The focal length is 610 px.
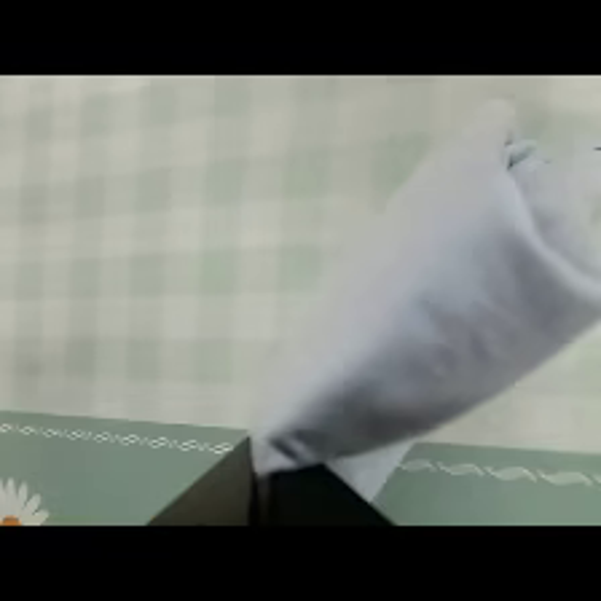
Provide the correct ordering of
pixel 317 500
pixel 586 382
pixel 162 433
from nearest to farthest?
pixel 317 500, pixel 586 382, pixel 162 433

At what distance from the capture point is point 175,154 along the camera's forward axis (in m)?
0.577

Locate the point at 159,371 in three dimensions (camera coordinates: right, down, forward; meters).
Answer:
(-0.097, 0.036, 0.588)

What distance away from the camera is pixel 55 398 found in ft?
2.125

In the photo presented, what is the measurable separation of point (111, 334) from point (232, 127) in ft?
0.760

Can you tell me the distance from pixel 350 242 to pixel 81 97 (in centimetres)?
33.6

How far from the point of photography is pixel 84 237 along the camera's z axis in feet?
2.067

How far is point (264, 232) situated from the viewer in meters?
0.534

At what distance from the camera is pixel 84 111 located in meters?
0.631

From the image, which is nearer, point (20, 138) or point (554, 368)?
point (554, 368)

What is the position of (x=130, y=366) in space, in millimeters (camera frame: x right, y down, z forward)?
(-128, 32, 604)

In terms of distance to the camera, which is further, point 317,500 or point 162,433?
point 162,433

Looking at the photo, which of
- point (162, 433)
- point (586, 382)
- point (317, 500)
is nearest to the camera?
point (317, 500)

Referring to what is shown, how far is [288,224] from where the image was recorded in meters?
0.523

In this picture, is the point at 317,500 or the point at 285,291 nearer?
the point at 317,500

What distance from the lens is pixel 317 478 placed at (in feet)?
0.517

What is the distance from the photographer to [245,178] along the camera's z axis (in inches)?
21.33

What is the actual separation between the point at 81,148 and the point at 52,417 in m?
0.281

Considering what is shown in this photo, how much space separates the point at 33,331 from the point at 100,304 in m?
0.097

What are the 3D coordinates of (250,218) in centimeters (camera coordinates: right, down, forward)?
(-0.9, -10.1, 54.0)

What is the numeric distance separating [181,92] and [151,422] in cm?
31.3

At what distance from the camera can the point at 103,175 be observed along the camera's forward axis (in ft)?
2.027
